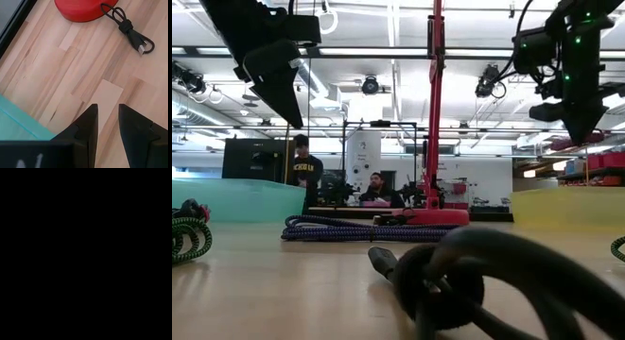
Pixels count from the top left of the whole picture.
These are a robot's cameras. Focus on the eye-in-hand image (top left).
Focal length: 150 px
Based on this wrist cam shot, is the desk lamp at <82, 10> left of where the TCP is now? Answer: Yes
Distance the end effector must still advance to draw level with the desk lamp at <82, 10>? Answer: Roughly 22.0 cm ahead of the tips.
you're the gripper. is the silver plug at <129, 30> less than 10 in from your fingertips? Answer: Yes
